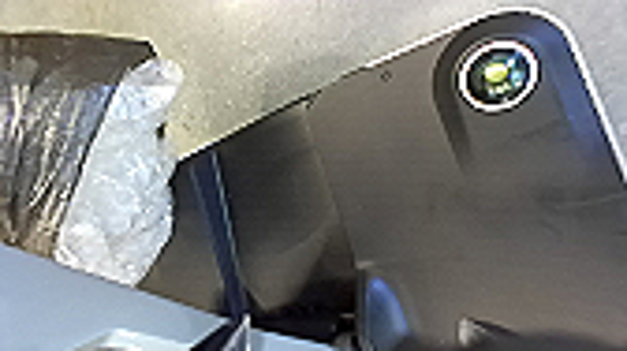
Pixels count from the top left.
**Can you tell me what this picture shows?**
A close-up, slightly blurry view of a large dark panel with a round, white-ringed lens-like spot, beside a crinkly dark and clear plastic-looking item on a grey surface.

**How far off is the crinkled dark bag near <61, 121> from the spot at <42, 54>? Answer in inches.**
About 2.7 inches

**Is the spot at <404, 210> less than 6.7 inches away from where the picture was taken? Answer yes or no.**
No

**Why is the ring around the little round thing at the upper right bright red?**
It isn't red; the ring is white.

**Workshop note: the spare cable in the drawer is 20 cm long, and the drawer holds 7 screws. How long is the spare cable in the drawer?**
The spare cable is 20 cm long.

